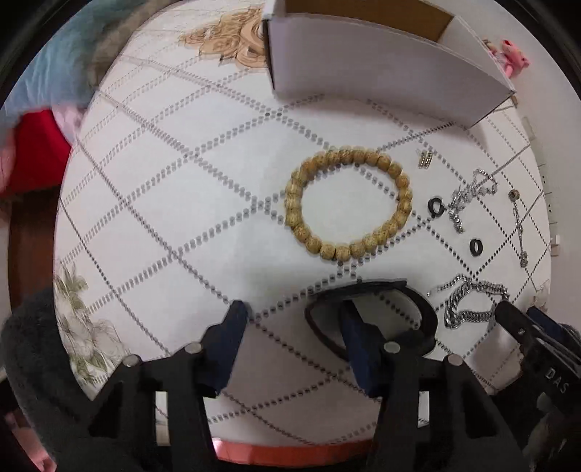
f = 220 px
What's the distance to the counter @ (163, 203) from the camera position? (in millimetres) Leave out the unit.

119

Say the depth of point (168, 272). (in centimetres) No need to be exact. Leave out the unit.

12

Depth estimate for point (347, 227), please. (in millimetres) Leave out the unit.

117

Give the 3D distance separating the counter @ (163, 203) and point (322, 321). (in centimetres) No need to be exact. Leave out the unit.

12

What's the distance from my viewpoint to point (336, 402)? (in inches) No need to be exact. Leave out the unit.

4

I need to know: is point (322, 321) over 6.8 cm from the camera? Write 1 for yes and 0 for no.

1

